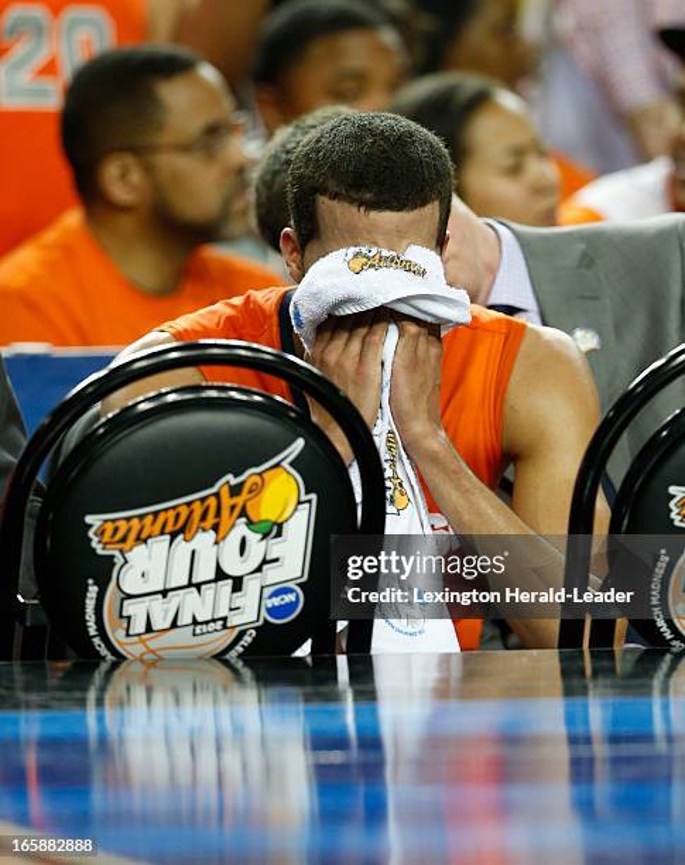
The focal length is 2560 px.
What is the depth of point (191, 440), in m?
2.29
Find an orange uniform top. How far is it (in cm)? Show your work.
Position in the image: (461, 376)
Endpoints: (167, 322), (500, 419)
Apparent size = √((500 - 167)² + (419 - 322)²) = 347 px
True size ≈ 37.0 cm
Distance = focal length × true size / apparent size = 2560 × 37.0 / 347 = 273.0 cm
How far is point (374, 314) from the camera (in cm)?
251.7
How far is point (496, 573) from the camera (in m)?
2.52
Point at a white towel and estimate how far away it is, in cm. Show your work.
Position in the image: (421, 303)
Endpoints: (373, 249), (418, 650)
Apparent size = √((418 - 373)² + (650 - 249)²) = 404 px
True size ≈ 38.8 cm
Distance = focal length × true size / apparent size = 2560 × 38.8 / 404 = 245.9 cm
